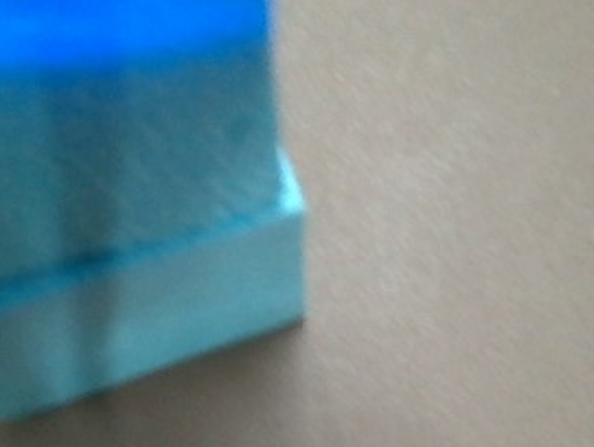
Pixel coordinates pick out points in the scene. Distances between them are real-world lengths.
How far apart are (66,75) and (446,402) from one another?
113mm

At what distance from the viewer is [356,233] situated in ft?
0.547

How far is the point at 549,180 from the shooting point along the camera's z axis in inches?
6.69

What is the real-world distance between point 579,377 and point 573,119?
5.3 cm

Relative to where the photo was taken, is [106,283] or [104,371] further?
[104,371]

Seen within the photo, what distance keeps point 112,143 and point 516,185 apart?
0.366 ft

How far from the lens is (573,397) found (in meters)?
0.157

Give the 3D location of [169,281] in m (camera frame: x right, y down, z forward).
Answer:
(-0.017, 0.008, 0.112)

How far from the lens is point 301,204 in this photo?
0.104 metres

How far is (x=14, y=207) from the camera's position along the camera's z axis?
0.080m

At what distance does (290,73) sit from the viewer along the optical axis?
0.581 feet

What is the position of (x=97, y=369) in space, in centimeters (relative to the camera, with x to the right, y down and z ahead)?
(-3.4, 2.5, 14.2)

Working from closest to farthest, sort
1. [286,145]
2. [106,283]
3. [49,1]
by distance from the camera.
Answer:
[49,1] → [106,283] → [286,145]

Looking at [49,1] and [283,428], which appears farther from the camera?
[283,428]

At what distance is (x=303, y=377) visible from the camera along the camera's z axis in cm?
15.8

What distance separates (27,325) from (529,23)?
12.3cm

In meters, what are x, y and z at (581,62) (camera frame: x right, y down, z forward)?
(0.059, -0.033, 0.178)

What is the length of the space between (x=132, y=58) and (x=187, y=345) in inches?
3.60

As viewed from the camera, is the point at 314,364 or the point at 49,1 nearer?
the point at 49,1

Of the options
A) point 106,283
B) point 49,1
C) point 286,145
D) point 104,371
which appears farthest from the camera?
point 286,145

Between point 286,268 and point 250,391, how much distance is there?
1.63 inches

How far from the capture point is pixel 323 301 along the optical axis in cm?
16.3

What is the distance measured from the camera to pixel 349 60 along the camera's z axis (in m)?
0.178
